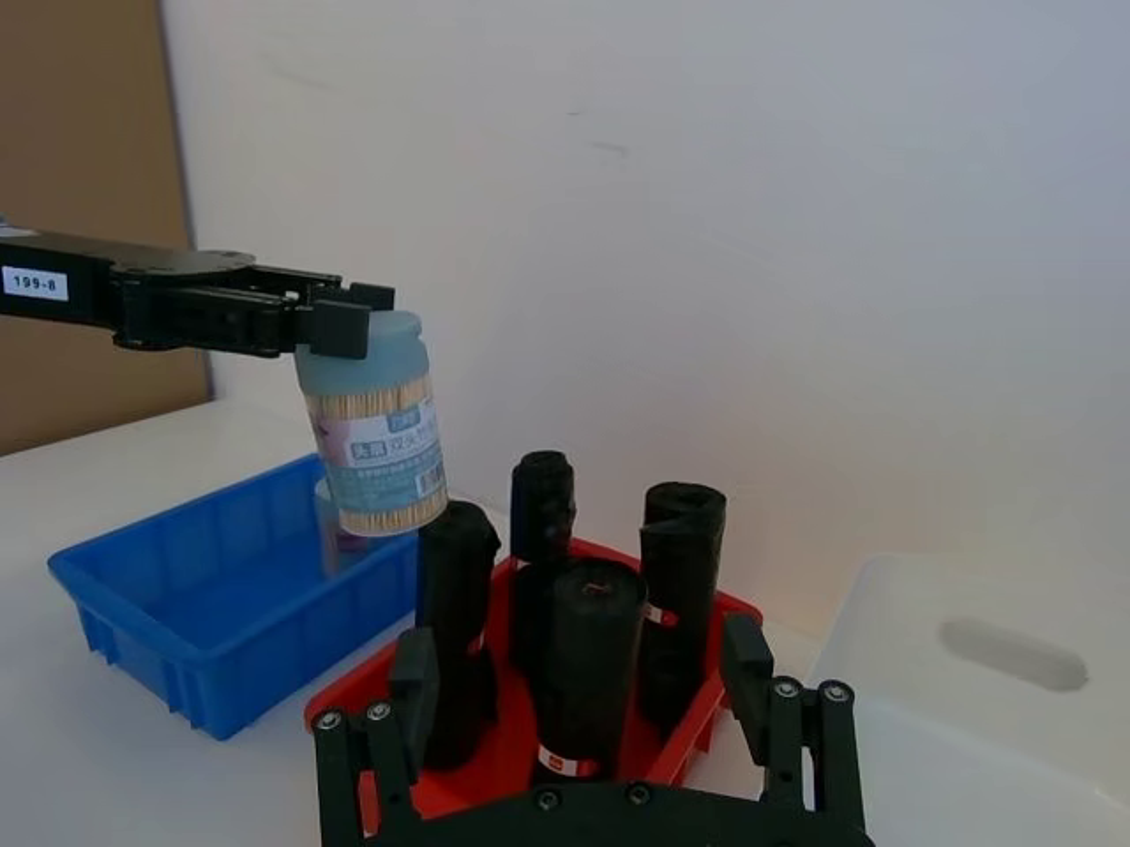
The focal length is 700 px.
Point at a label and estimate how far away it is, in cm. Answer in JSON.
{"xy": [382, 459], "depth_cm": 26.6}
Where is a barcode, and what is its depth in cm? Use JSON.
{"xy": [429, 480], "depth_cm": 28.2}
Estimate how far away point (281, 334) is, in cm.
22.6
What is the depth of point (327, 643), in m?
0.474
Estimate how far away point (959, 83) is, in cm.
39.8
